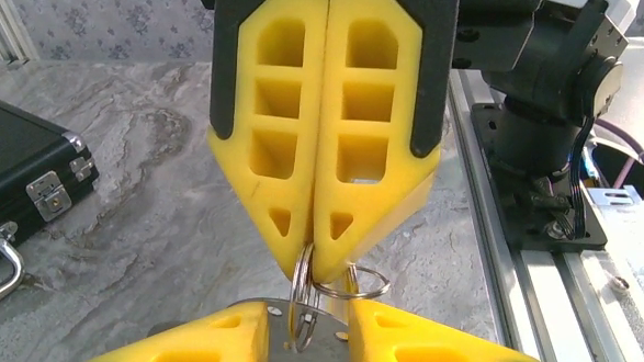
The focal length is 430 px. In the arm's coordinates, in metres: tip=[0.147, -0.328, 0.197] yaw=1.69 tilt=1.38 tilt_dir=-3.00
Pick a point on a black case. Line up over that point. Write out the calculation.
Black case: at (17, 168)
Spot straight below the gripper: (307, 335)
Error right in the picture ~ -0.245 m
Error up in the picture ~ 0.220 m
Picture right, in the arm's axes = (cos(yaw), sin(yaw)) = (cos(1.69), sin(1.69)) = (-0.119, 0.993)
Picture up, in the arm's axes = (-sin(yaw), cos(yaw)) = (-0.993, -0.119)
Move = error right * picture right + error up * picture up = -0.245 * (-0.119, 0.993) + 0.220 * (-0.993, -0.119) = (-0.189, -0.269) m
New position = tip + move = (0.147, -0.328) + (-0.189, -0.269) = (-0.042, -0.597) m
Distance to move = sqrt((-0.189)**2 + (-0.269)**2) = 0.329 m
Lined up already (within 0.02 m)? 0.329 >= 0.02, so no
